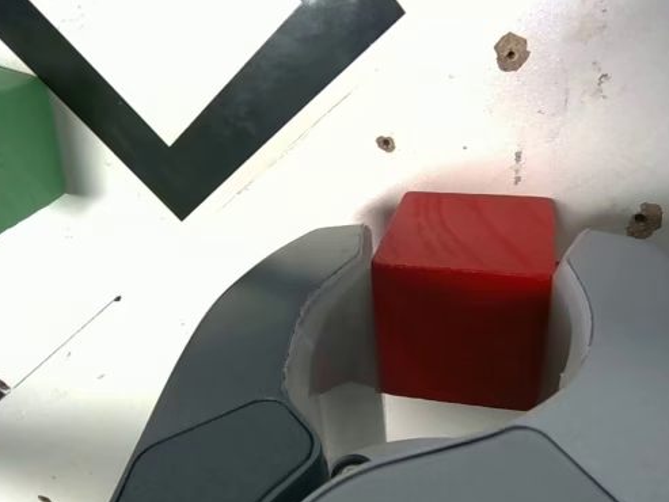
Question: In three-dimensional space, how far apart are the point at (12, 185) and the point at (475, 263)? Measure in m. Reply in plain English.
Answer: approx 0.139 meters

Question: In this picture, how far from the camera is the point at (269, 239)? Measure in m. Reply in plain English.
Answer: Looks like 0.173 meters.

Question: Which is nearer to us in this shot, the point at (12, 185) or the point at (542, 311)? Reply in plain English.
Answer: The point at (542, 311) is closer to the camera.

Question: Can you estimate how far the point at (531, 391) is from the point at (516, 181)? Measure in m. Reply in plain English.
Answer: Roughly 0.055 meters.

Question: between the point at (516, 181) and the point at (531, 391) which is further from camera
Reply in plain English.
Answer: It would be the point at (516, 181).

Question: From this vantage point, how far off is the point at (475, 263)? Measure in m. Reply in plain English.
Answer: It's 0.111 meters away.

